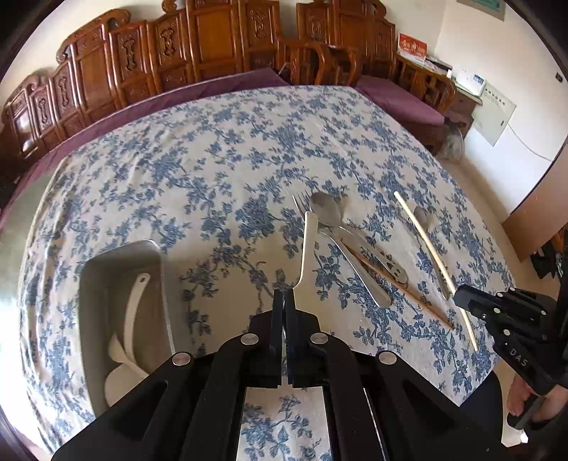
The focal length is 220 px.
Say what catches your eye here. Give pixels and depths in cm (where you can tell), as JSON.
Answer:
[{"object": "metal box", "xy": [121, 262], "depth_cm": 20.5}, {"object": "round table", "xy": [160, 170], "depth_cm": 32.5}, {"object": "cream plastic spoon", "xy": [307, 248]}]

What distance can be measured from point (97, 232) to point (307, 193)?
0.343 m

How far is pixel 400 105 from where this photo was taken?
29.10 inches

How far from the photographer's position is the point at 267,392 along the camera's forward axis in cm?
17.6

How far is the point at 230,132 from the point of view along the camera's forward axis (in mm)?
381

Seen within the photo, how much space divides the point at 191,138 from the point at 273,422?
0.473 metres

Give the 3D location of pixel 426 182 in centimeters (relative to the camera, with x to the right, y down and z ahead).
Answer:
(27.2, -11.2, 34.0)

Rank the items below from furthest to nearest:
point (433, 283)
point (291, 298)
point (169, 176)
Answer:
point (169, 176), point (433, 283), point (291, 298)

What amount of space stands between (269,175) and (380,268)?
8.09 inches

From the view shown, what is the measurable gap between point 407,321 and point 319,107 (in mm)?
487

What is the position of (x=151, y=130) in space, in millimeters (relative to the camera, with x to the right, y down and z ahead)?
(-315, -264, 402)

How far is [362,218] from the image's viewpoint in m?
0.285

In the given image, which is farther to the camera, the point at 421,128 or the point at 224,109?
the point at 421,128

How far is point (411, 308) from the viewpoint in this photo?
22.2 cm

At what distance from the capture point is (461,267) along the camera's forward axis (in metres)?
0.251

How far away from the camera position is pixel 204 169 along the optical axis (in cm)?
32.3

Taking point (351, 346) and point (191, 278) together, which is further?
point (191, 278)

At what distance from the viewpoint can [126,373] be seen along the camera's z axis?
0.502 ft
